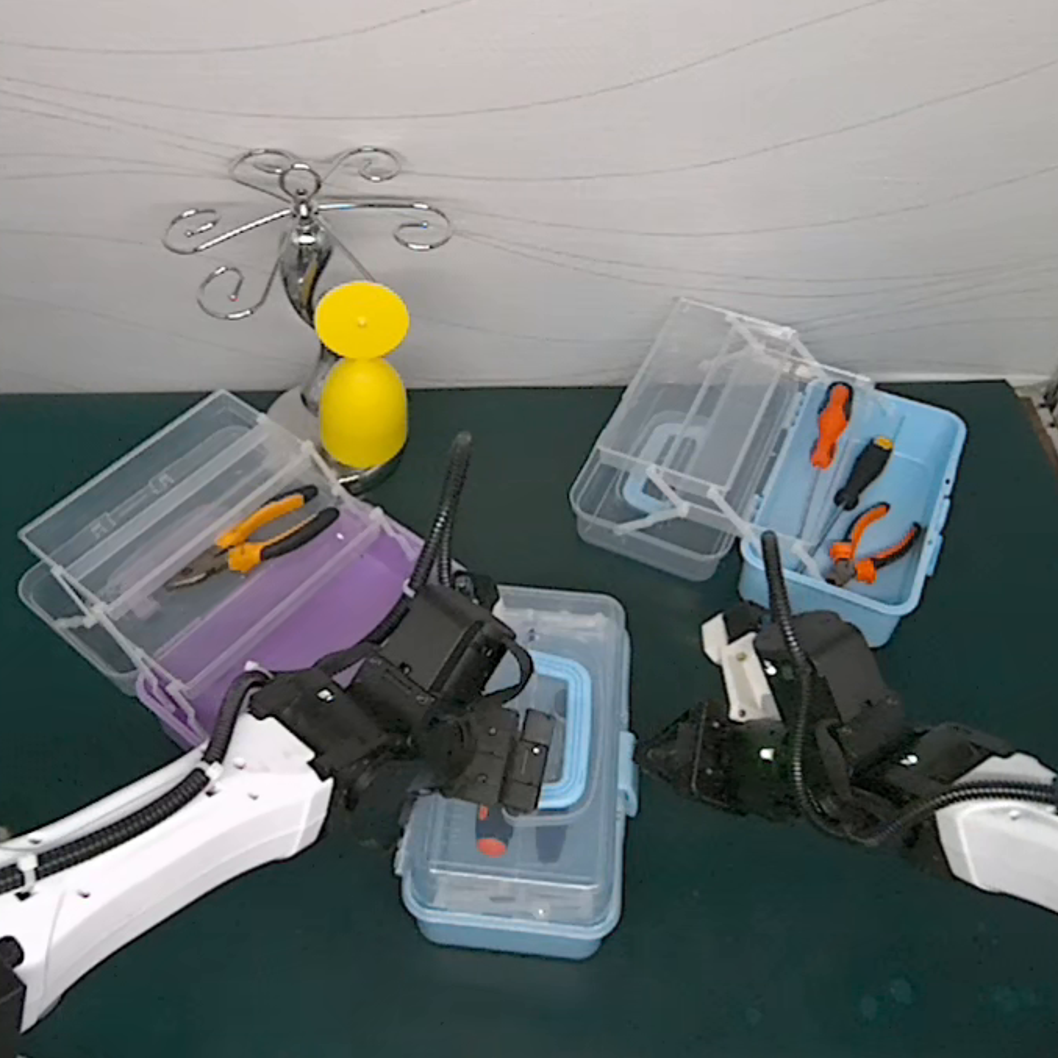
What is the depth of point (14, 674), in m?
0.998
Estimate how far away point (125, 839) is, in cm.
49.4
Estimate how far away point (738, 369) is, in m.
1.143
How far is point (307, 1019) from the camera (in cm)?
83.1
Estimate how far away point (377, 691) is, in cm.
65.2
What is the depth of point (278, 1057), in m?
0.802
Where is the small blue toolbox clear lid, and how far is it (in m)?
(686, 471), 1.039 m
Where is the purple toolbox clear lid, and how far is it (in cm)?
(194, 527), 98.8 cm
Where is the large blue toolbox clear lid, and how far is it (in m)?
(475, 877), 0.805 m
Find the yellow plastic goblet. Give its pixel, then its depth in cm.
(364, 400), 98.4 cm
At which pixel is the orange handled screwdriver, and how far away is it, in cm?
(839, 407), 110.1 cm
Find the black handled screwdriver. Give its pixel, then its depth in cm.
(869, 464), 116.0 cm
